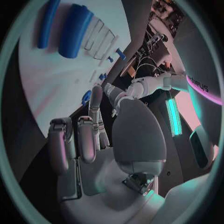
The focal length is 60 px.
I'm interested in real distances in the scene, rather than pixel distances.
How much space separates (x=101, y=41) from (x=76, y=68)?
80 mm

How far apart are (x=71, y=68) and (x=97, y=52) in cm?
7.0

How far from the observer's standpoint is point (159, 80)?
37.0 centimetres

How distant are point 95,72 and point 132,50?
0.387 meters

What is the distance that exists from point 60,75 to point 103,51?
119 mm

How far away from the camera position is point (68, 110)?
24.1 centimetres

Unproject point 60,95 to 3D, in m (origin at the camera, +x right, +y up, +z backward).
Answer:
(-0.135, 0.035, -0.138)

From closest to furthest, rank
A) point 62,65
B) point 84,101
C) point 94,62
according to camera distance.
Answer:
point 62,65 < point 94,62 < point 84,101

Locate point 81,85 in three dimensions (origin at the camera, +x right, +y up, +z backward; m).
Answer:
(-0.104, 0.075, -0.201)

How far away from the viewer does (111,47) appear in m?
0.170

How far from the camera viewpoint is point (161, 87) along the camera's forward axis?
38.0cm

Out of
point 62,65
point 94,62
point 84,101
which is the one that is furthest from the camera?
point 84,101

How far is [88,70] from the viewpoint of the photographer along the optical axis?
180 mm

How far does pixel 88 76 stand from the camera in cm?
20.3

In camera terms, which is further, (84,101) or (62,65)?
(84,101)

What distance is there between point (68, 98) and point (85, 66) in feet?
0.332

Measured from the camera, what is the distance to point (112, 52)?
0.661 feet

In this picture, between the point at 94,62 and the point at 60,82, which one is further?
the point at 94,62

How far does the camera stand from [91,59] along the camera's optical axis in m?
0.151

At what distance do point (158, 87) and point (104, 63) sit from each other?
1.358 ft

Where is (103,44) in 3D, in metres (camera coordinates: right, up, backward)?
(-0.016, 0.131, -0.120)

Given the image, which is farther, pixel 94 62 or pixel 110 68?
pixel 110 68

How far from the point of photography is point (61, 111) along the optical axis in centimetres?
18.9
